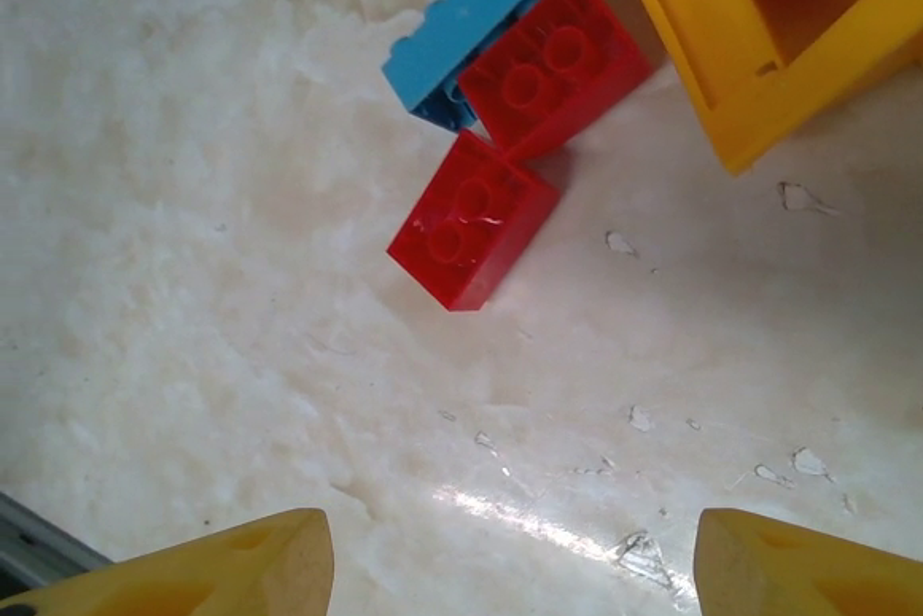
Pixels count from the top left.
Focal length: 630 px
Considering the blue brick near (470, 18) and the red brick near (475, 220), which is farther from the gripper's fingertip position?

blue brick

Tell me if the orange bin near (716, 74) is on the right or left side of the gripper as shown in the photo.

right

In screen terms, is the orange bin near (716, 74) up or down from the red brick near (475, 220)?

up

